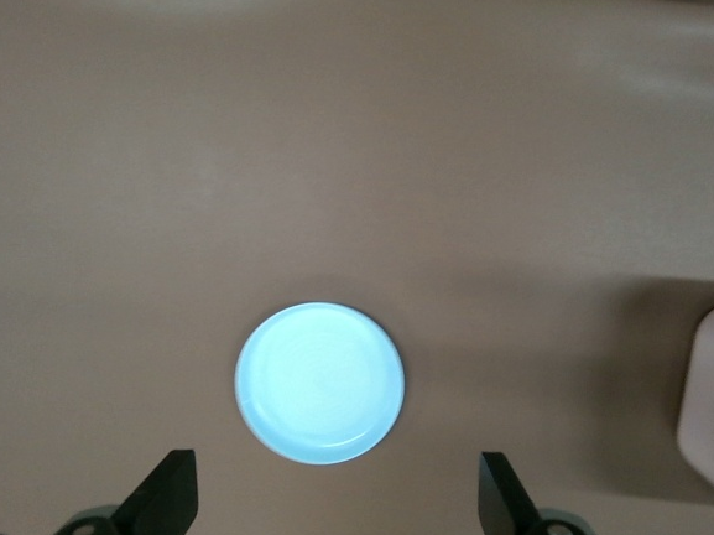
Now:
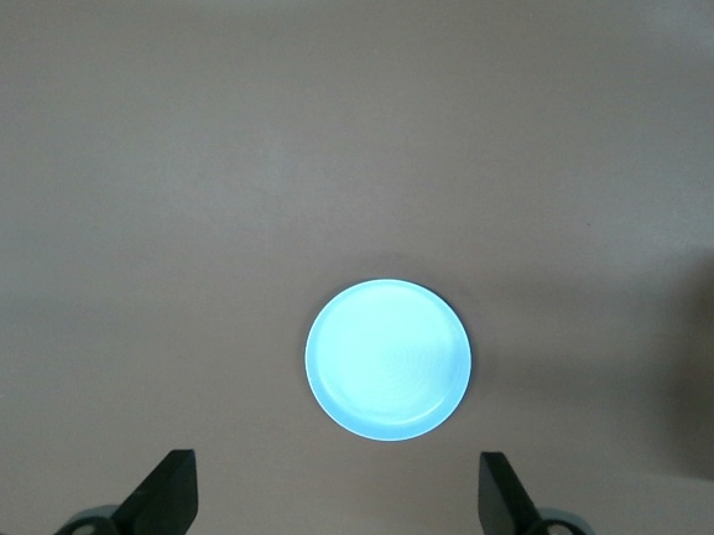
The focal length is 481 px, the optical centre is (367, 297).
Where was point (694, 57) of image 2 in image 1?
[615, 91]
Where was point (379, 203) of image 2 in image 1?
[312, 225]
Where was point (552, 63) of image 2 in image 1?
[482, 91]
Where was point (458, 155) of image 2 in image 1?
[391, 178]
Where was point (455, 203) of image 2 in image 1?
[388, 226]
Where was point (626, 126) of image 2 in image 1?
[553, 155]
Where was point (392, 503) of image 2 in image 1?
[326, 526]
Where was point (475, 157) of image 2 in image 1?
[408, 181]
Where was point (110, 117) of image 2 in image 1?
[30, 128]
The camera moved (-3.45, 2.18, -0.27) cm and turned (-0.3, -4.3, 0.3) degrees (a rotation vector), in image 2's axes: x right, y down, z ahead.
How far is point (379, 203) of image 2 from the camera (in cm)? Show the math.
Same point in image 1: (312, 225)
Lens distortion: small
With the camera's turn undone = (312, 225) rotated by (0.3, 4.3, -0.3) degrees = (348, 223)
Shift in x = 348 − 379 = -31 px
Pixels from centre = 348 − 367 = -19 px
Depth = (focal length × move right − pixels from centre × move ahead) / shift = (481 × (-3.45) − (-19) × (-0.27)) / (-31) = (-1659.45 − 5.13) / (-31) = -1664.58 / (-31) = 53.7 cm
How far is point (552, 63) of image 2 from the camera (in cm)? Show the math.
Same point in image 1: (482, 91)
Lens distortion: small
With the camera's turn undone = (482, 91) rotated by (0.3, 4.3, -0.3) degrees = (520, 83)
Shift in x = 520 − 552 = -32 px
Pixels from centre = 520 − 367 = 153 px
Depth = (focal length × move right − pixels from centre × move ahead) / shift = (481 × (-3.45) − 153 × (-0.27)) / (-32) = (-1659.45 − (-41.31)) / (-32) = -1618.14 / (-32) = 50.6 cm
